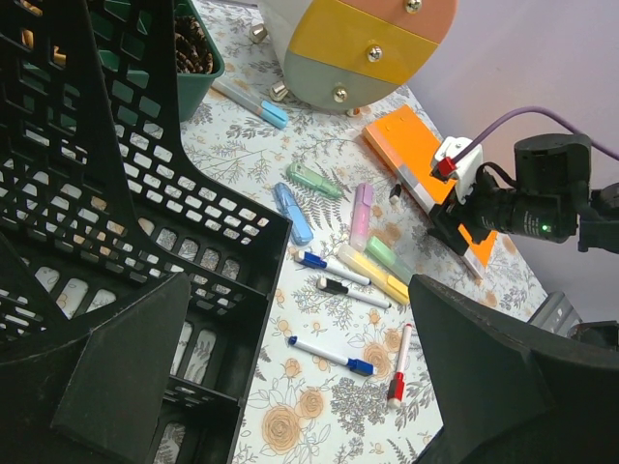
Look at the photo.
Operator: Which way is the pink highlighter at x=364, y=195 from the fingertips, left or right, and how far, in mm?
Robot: Right by 90 mm.
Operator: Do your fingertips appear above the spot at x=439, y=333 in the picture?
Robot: Yes.
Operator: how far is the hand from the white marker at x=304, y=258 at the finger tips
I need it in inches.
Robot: 11.7 in.
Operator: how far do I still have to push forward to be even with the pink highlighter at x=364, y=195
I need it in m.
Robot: 0.318 m.
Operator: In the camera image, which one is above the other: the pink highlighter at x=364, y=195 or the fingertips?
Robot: The pink highlighter at x=364, y=195.
